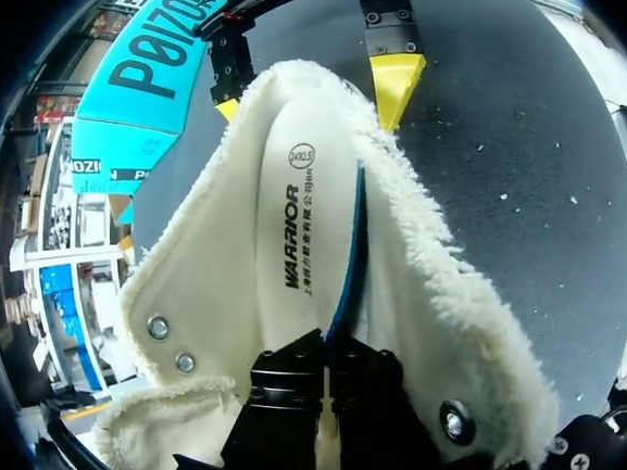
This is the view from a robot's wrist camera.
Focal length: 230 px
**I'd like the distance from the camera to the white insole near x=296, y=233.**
10.0 centimetres

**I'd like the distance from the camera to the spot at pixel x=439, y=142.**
9.3 centimetres

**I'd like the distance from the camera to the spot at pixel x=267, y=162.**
10.8 centimetres

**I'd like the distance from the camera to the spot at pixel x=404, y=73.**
6.8 centimetres

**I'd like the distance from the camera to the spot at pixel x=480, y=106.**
7.9 centimetres

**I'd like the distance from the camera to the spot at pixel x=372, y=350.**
8.1 centimetres

